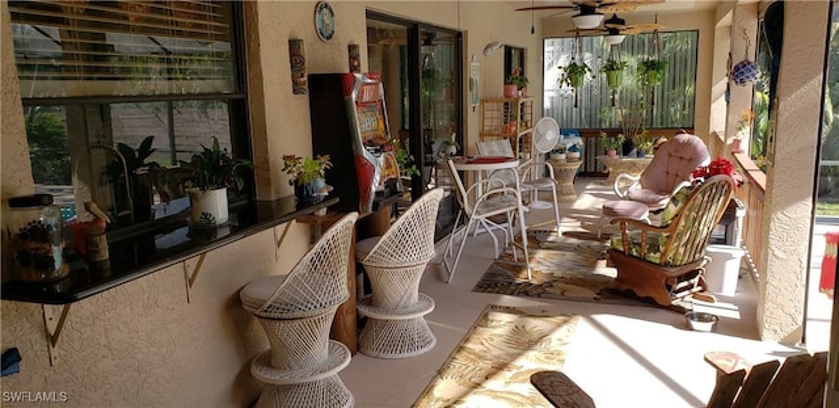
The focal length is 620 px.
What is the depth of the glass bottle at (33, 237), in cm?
181.2
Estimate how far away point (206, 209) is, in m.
2.54
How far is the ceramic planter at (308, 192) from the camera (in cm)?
317.8
